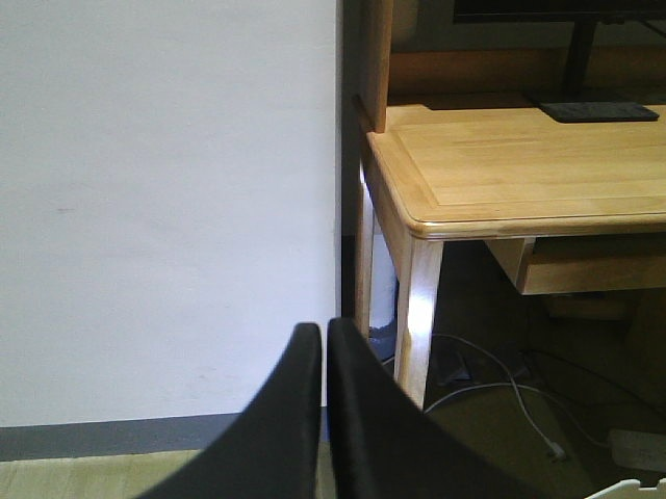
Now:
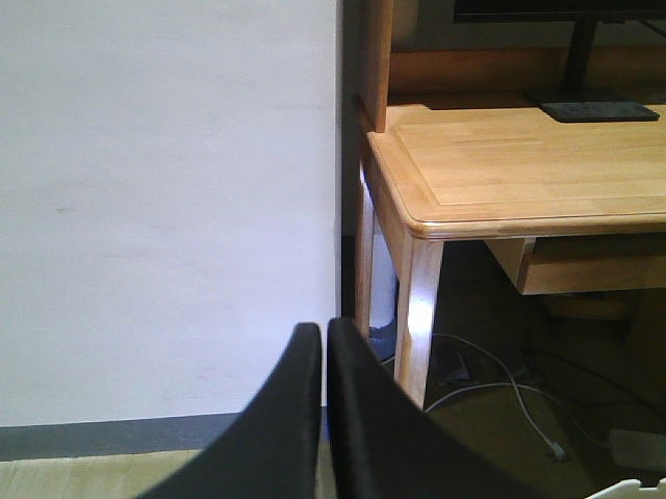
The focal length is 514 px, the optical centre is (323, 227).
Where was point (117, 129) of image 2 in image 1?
[117, 129]
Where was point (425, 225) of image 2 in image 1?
[424, 225]
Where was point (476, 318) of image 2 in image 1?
[475, 318]
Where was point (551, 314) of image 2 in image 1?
[550, 314]
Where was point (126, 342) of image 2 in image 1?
[126, 342]
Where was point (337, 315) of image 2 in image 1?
[337, 315]
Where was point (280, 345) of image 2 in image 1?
[280, 345]
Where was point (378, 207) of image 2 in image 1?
[378, 207]
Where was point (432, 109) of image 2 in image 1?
[432, 109]
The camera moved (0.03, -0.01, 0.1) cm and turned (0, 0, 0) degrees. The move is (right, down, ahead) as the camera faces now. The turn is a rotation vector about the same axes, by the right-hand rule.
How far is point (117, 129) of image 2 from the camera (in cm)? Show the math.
Match in image 1: (117, 129)
Lens distortion: small
Corrected for the turn = (117, 129) rotated by (0, 0, 0) degrees = (117, 129)
Parallax in x = 117 - 117 = 0 px, too small to triangulate
Depth by eye: about 79.0 cm
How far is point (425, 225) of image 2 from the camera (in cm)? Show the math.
Match in image 1: (424, 225)
Lens distortion: small
Corrected for the turn = (424, 225) rotated by (0, 0, 0) degrees = (424, 225)
Parallax in x = 424 - 425 = -1 px, too small to triangulate
Depth by eye: about 57.7 cm
